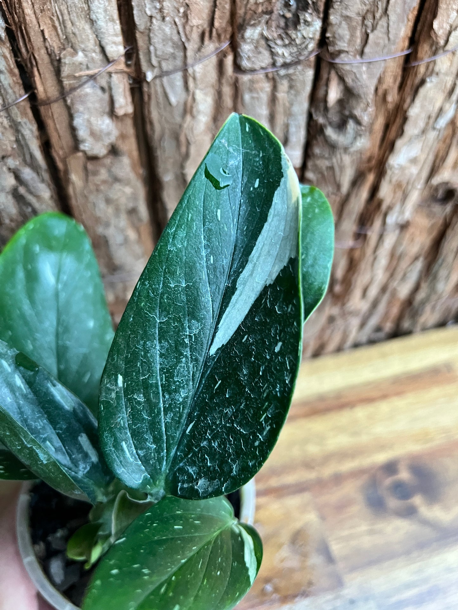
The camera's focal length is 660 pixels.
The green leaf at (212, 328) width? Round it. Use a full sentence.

The width of the green leaf at (212, 328) is 5 cm.

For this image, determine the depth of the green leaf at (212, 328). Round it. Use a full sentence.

Along the camera's viewing axis, the green leaf at (212, 328) is 20 cm out.

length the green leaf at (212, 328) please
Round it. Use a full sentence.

Tip to tip, the green leaf at (212, 328) measures about 11 cm.

